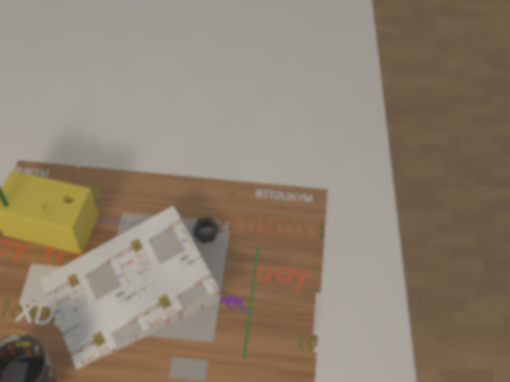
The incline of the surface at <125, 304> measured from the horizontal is 11 degrees.
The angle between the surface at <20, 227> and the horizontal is 90 degrees.
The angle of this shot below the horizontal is 57 degrees.
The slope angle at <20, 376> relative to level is 0 degrees.
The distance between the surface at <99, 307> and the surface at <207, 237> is 6 inches.
